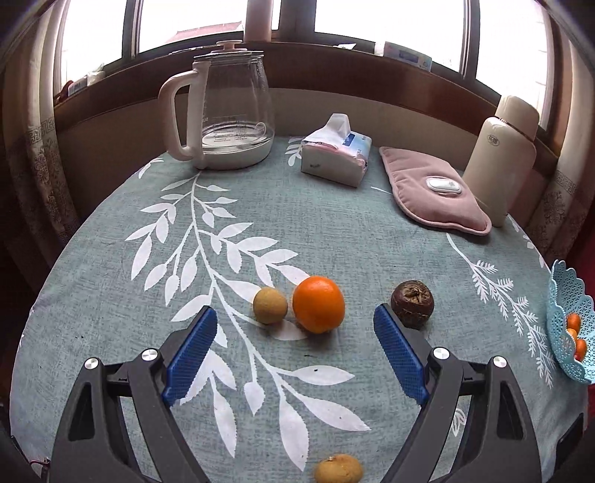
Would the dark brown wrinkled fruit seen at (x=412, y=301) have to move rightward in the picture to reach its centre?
no
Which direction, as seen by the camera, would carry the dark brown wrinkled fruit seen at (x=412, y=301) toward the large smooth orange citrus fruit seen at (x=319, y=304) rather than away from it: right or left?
left
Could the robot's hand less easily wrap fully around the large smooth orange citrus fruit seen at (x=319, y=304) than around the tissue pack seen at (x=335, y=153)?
no
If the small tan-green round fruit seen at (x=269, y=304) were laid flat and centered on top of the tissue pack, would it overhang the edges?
no
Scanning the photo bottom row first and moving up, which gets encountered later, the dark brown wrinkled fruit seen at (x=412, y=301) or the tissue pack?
the tissue pack
